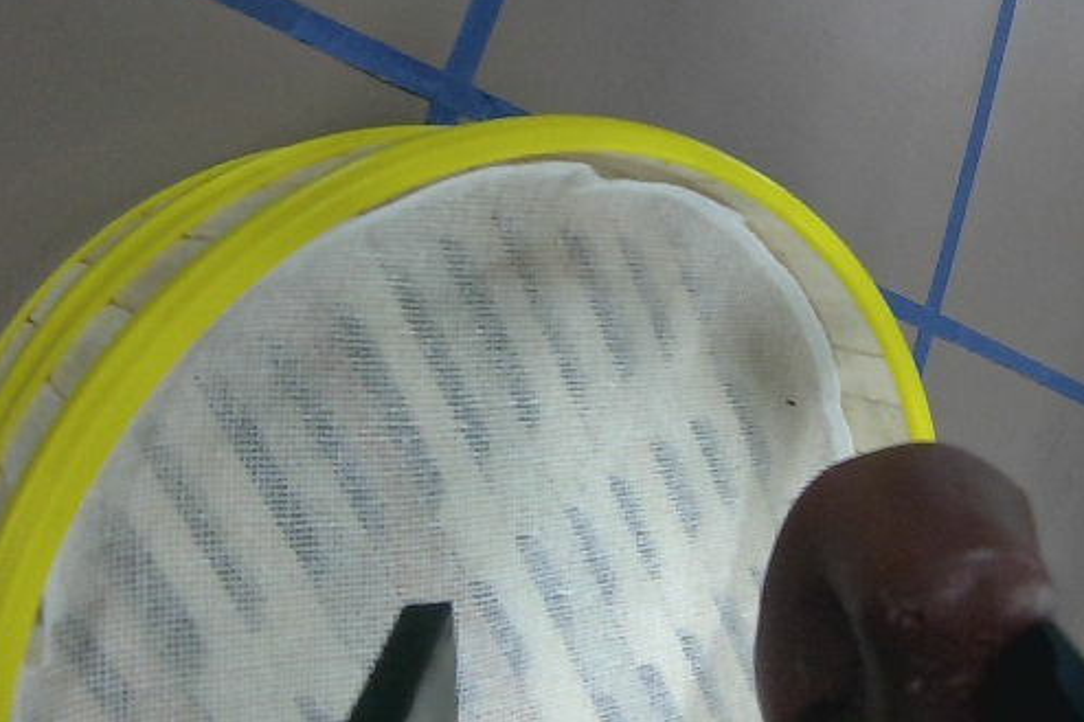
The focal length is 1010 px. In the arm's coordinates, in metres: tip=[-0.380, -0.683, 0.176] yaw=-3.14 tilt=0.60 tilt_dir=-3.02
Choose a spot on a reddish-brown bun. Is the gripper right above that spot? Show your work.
Reddish-brown bun: at (905, 573)
Where the gripper would land: (484, 517)
Gap right in the image: about 0.018 m
Gap up in the image: about 0.012 m, ignoring height (the point only appears below the landing spot because of the viewpoint)
Image right, in the arm's axes = (cos(yaw), sin(yaw)) = (cos(-3.14), sin(-3.14)) = (-1.000, -0.002)
Image up, in the arm's axes = (-sin(yaw), cos(yaw)) = (0.002, -1.000)
Move = gap right * image right + gap up * image up = 0.018 * (-1.000, -0.002) + 0.012 * (0.002, -1.000) = (-0.018, -0.012) m
Target = tip + move = (-0.380, -0.683) + (-0.018, -0.012) = (-0.398, -0.695) m
Distance to move = sqrt((-0.018)^2 + (-0.012)^2) = 0.022 m
Lined up (within 0.02 m)? 0.022 >= 0.02, so no
